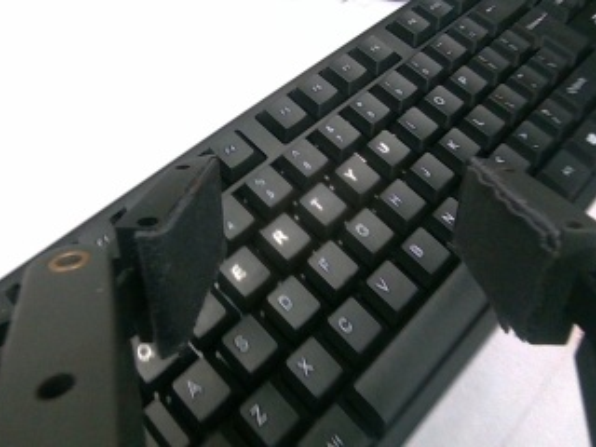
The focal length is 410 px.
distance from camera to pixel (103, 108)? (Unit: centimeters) 19.1cm
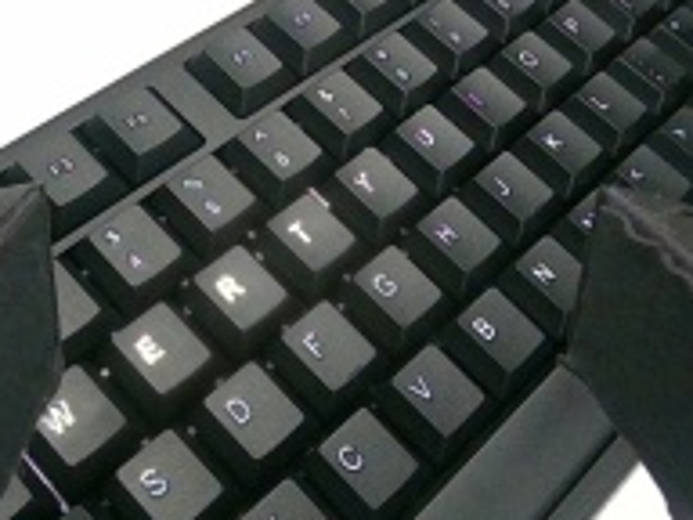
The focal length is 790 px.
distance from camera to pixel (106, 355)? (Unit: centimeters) 13.4cm
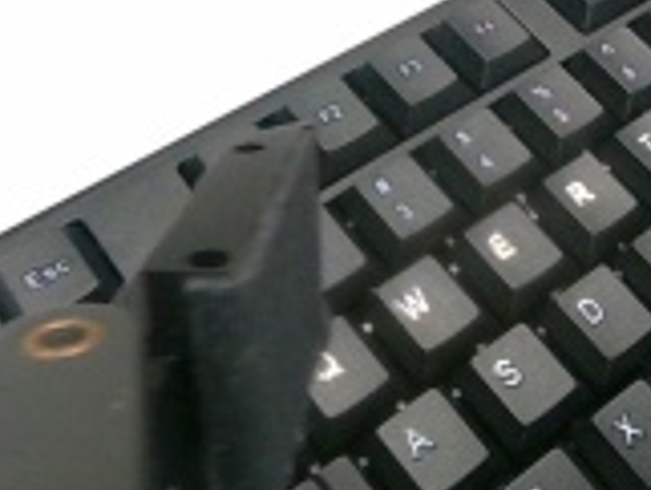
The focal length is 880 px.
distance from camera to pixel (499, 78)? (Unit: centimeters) 17.3cm
